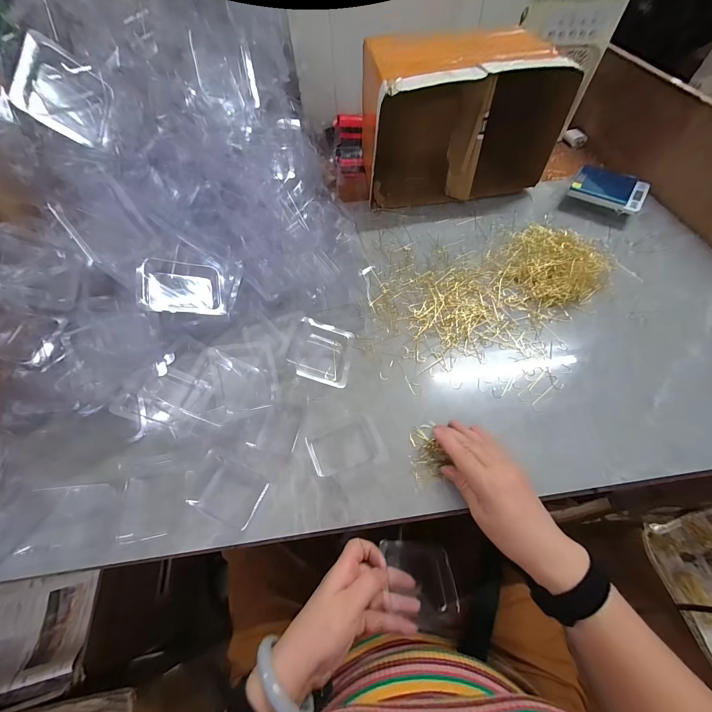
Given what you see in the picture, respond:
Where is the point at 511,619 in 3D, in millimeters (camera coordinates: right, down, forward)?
(219, 371, 422)

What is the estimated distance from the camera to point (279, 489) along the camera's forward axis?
0.351 meters

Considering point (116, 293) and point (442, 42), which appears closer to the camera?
point (116, 293)

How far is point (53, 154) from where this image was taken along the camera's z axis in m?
0.334

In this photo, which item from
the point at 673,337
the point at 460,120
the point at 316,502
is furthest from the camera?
the point at 460,120

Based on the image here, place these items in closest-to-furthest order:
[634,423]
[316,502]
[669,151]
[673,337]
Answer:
[316,502] < [634,423] < [673,337] < [669,151]

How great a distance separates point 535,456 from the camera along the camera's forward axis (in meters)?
0.363

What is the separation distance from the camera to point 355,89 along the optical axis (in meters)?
0.732

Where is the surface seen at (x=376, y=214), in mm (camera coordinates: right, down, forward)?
(44, -295, 625)

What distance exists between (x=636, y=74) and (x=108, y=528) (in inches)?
49.27

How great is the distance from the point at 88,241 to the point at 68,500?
0.979 feet

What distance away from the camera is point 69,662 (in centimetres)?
53.4

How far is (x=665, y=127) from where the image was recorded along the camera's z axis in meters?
0.627

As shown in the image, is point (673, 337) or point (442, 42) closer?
point (673, 337)

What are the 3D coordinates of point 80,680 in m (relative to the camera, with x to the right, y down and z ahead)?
(-0.483, 0.570, 0.527)

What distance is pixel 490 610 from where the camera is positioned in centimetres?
38.1

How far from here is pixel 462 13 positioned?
27.07 inches

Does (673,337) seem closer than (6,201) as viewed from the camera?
No

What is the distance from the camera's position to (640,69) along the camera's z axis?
649 millimetres

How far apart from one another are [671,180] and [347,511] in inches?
36.59

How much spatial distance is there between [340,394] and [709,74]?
78.62 inches

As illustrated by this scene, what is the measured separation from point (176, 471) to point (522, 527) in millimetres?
379

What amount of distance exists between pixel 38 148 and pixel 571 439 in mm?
704
